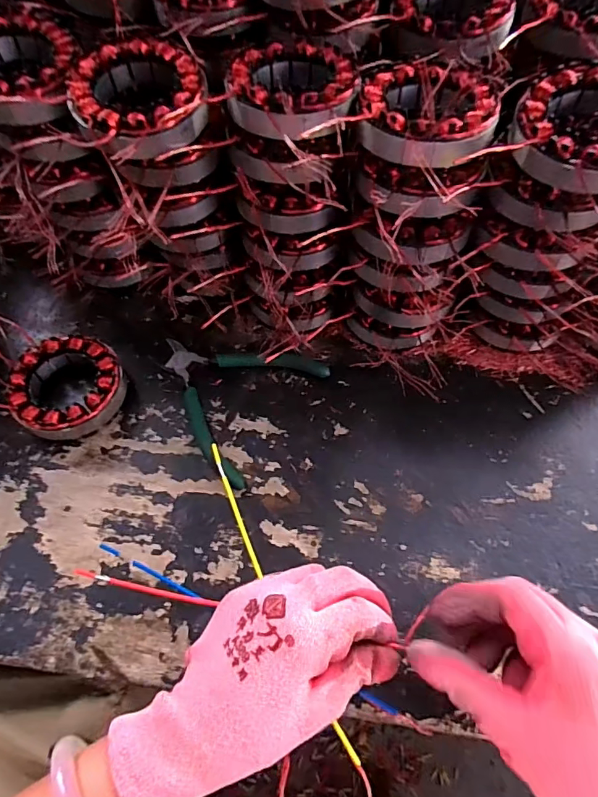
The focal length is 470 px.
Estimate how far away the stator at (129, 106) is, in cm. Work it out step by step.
Edge pixels: (67, 99), (207, 98)
Real size ≈ 9.2 cm
Apparent size = sqrt((207 - 67)^2 + (99 - 98)^2) = 140 px
Depth = focal length * real size / apparent size = 470 * 9.2 / 140 = 30.9 cm
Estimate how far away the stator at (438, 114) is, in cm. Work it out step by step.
Edge pixels: (357, 113), (500, 113)
Real size ≈ 9.0 cm
Apparent size = 500 - 357 = 143 px
Depth = focal length * real size / apparent size = 470 * 9.0 / 143 = 29.6 cm
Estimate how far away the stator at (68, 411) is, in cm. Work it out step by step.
Edge pixels: (6, 388), (127, 388)
Real size ≈ 10.1 cm
Apparent size = 127 - 6 = 121 px
Depth = focal length * real size / apparent size = 470 * 10.1 / 121 = 39.2 cm
